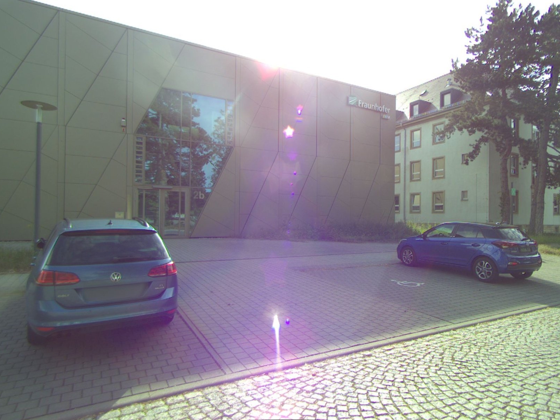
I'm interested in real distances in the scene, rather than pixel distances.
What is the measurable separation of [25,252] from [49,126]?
8.31 m

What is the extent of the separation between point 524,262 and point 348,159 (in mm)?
15555

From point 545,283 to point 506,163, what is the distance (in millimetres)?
29128

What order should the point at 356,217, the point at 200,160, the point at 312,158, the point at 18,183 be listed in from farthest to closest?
the point at 200,160 → the point at 312,158 → the point at 356,217 → the point at 18,183

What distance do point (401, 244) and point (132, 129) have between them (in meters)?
13.4

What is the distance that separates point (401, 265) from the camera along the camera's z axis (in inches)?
417

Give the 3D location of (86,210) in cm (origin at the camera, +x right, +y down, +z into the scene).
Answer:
(-879, 3, 1596)

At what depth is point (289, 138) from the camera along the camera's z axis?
69.0 ft

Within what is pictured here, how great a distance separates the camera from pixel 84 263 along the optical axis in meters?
3.81

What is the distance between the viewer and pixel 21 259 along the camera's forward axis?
8969mm

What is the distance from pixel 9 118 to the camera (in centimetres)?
1471

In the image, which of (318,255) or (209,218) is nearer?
(318,255)

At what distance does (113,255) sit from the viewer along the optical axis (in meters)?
3.87

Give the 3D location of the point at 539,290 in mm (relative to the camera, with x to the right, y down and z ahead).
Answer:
(5850, 1744, 7558)

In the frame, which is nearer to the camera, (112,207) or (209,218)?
(112,207)

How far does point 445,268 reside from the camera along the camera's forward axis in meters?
10.2

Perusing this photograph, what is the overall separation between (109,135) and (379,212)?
17560 millimetres

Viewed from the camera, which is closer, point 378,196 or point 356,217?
point 356,217

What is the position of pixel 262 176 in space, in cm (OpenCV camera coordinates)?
(-98, -185, 2019)

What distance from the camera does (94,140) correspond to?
53.1ft

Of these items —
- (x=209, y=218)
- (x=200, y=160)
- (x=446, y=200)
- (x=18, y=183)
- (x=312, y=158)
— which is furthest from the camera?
(x=200, y=160)

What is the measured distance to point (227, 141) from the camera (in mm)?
19228

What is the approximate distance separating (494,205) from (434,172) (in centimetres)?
708
